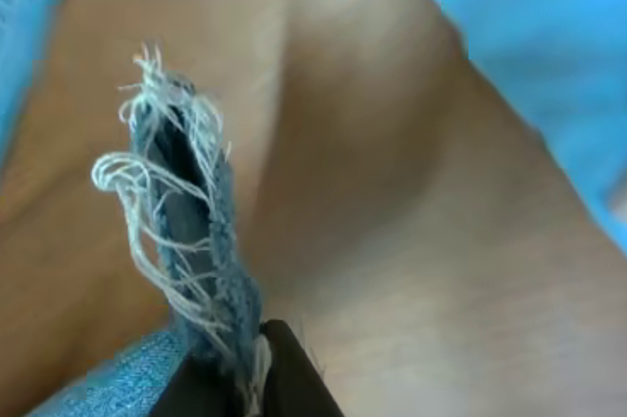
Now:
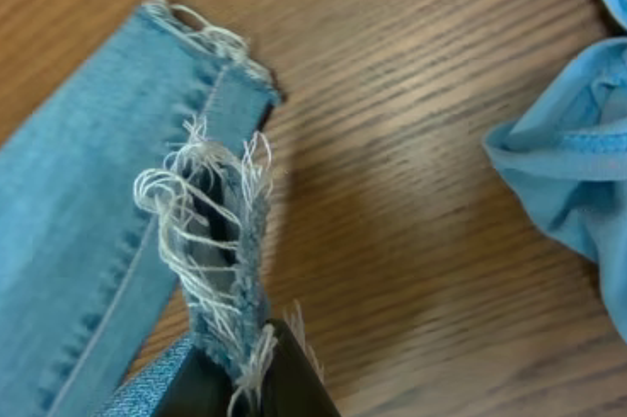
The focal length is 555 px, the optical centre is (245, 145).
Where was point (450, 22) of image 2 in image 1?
out of view
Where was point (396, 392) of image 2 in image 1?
[233, 59]
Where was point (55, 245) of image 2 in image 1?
out of view
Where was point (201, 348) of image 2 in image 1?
on the gripper
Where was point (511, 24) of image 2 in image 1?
out of view
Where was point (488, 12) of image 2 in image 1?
out of view
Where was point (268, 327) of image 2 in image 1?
on the gripper
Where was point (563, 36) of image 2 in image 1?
out of view
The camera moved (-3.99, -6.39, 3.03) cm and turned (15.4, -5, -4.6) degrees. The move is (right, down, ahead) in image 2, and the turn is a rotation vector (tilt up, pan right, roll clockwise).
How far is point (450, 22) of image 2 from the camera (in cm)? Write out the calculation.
Same point in image 1: out of view, so can't triangulate
Depth ≈ 19.7 cm
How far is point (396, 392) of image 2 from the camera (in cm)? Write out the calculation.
Same point in image 1: (233, 59)
Lens distortion: small
Corrected for the turn = (233, 59) rotated by (-15.4, 5, 4.6) degrees = (283, 210)
Parallax in y = 210 − 392 = -182 px
Pixels from centre = 210 − 145 = 65 px
Depth = (focal length × move down − pixels from centre × move ahead) ÷ parallax = (555 × (-6.39) − 65 × 3.03) ÷ (-182) = (-3546.45 − 196.95) ÷ (-182) = -3743.4 ÷ (-182) = 20.6 cm
